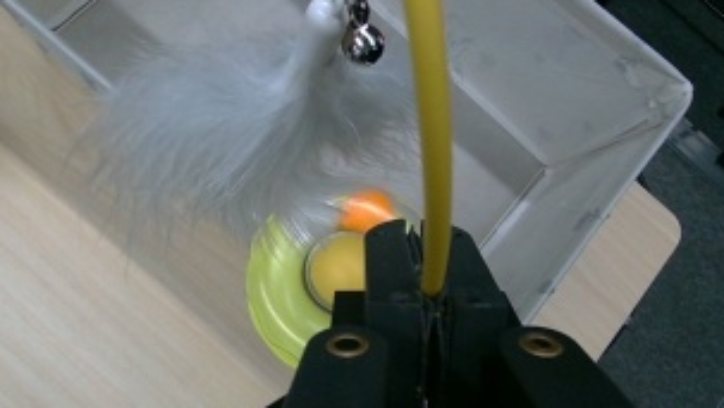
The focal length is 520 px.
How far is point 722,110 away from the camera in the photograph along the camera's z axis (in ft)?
4.41

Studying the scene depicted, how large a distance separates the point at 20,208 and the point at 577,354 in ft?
1.74

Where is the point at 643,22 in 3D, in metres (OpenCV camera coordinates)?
(0.743, -0.477, 1.378)

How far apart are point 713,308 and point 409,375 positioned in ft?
4.68

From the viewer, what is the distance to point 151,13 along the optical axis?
1.720ft

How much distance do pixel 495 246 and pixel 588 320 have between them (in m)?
0.12

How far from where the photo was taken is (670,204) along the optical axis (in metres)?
1.26

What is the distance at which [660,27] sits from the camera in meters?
1.38

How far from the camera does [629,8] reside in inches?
54.43

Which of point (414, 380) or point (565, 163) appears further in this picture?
point (565, 163)

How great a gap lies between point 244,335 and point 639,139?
0.36 metres

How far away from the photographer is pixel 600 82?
16.29 inches

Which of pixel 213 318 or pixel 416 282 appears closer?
pixel 416 282

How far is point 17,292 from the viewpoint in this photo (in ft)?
1.50

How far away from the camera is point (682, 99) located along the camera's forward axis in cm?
35.8

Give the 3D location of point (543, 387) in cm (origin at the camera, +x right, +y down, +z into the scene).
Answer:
(2.2, 2.3, 6.3)

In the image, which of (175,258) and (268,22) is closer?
(175,258)

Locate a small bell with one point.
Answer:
(364,44)
